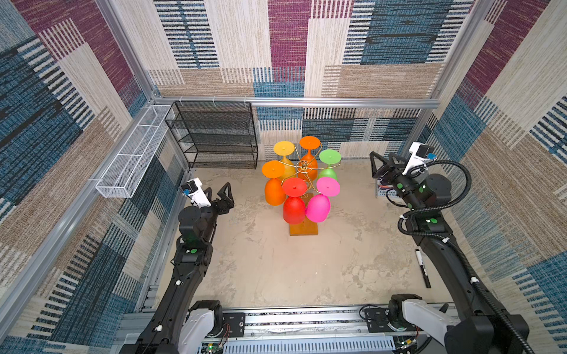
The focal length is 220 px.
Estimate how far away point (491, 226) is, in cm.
73.3
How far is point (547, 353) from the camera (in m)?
0.591
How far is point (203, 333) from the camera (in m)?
0.588
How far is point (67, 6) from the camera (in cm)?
59.1
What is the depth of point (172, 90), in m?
0.937
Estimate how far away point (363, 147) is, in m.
1.222
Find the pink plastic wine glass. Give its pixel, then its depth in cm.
(317, 211), 78.4 cm
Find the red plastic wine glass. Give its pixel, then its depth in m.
(294, 209), 0.758 m
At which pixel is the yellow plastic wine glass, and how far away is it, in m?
(284, 148), 0.806 m
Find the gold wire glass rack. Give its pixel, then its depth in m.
(304, 228), 0.961 m
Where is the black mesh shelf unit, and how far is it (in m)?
(209, 134), 1.126 m
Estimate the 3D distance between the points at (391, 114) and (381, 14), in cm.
43.3
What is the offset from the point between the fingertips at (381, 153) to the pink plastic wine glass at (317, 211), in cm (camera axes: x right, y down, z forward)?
-18.6, 19.1, 8.3
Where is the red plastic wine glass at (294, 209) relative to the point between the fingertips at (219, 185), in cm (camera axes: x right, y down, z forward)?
25.4, 8.1, -0.2
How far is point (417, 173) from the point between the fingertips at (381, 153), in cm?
12.8
